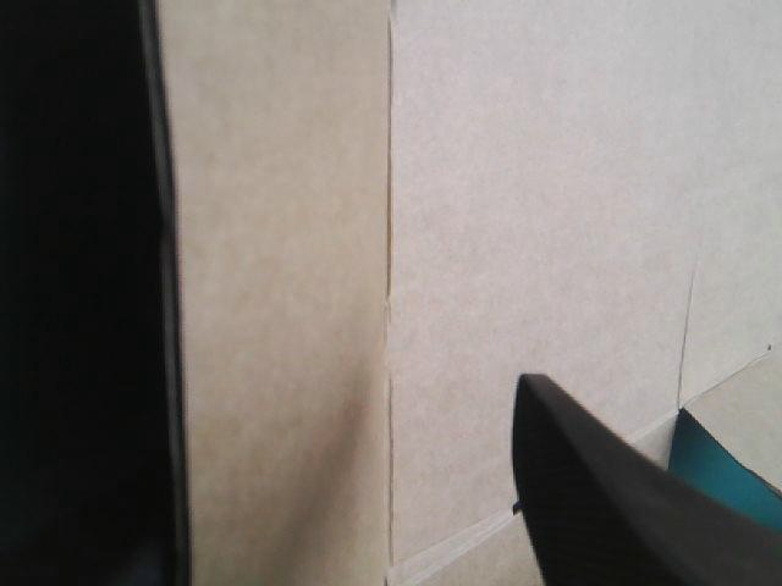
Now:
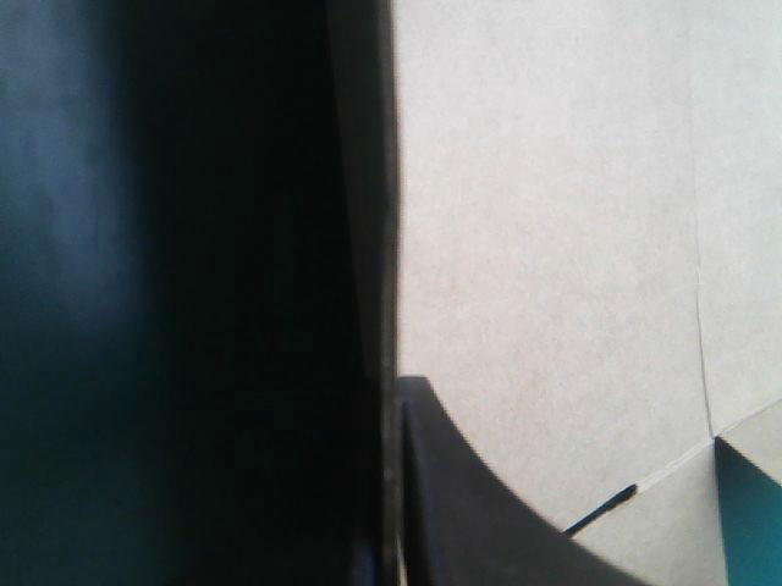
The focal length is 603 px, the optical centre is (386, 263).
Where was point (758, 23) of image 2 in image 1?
out of view
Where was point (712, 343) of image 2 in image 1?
[695, 321]
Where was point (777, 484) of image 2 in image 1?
[729, 462]
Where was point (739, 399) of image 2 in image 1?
[704, 378]
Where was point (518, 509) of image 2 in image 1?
on the gripper
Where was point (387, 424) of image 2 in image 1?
on the gripper
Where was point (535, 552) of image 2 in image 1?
on the gripper
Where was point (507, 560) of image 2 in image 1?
on the gripper
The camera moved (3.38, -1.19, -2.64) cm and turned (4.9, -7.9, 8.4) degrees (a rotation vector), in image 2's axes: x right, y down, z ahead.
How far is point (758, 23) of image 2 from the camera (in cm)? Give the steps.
Match in image 1: out of view, so can't triangulate
Depth: about 30.0 cm
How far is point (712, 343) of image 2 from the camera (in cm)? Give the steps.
Match in image 1: (695, 321)
Lens distortion: small
Corrected for the turn = (695, 321) rotated by (-4.9, 7.9, -8.4) degrees = (822, 324)
Parallax in x = 822 - 712 = 110 px
Pixels from centre = 822 - 386 = 436 px
Depth = (focal length * move right - pixels from centre * move ahead) / parallax = (603 * 3.38 - 436 * (-2.64)) / 110 = (2038.14 - (-1151.04)) / 110 = 3189.18 / 110 = 29.0 cm
